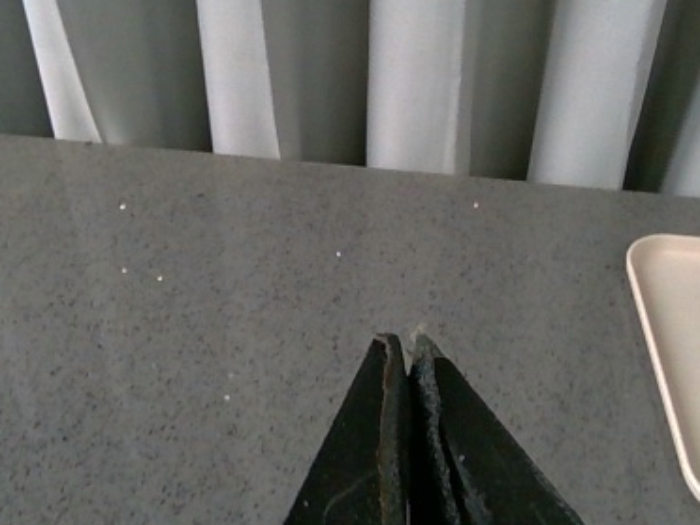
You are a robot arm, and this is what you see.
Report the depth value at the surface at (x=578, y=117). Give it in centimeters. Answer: Looks like 54.0cm.
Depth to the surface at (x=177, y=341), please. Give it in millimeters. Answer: Somewhere near 439mm.
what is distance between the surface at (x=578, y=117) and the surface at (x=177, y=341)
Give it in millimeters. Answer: Roughly 322mm.
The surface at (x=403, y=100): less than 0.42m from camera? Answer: No.
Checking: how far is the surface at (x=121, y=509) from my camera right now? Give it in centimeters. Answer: Maybe 35.1cm.
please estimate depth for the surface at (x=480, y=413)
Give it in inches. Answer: That's 3.3in.
